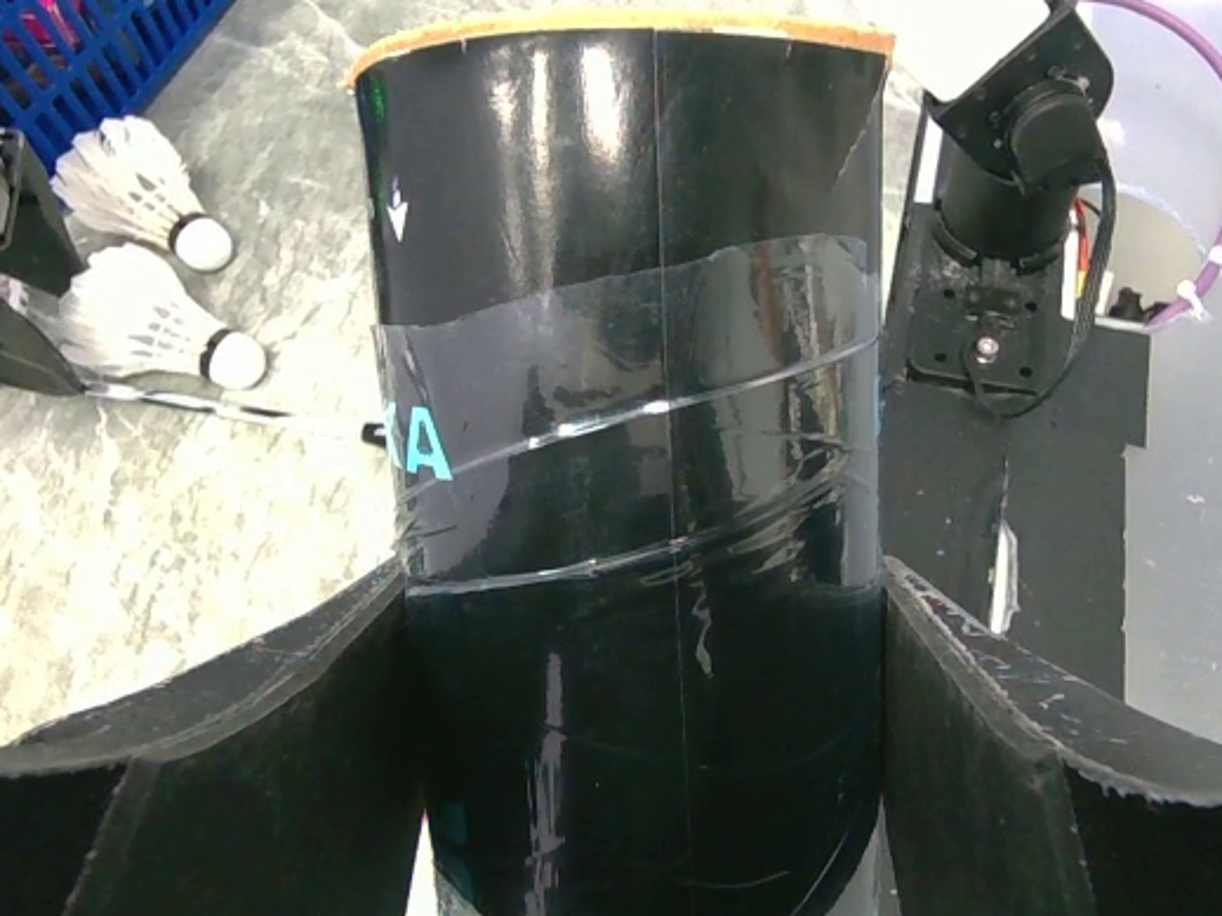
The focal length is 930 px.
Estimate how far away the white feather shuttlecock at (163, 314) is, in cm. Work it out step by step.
Physical size ≈ 5.2 cm
Opposite edges: (158, 371), (169, 265)
Size in the image = √((169 - 158)² + (371 - 265)²) = 107 px
Depth = focal length × physical size / size in the image = 930 × 5.2 / 107 = 45.2 cm
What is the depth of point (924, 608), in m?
0.118
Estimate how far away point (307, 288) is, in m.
0.491
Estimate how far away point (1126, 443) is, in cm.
42.0
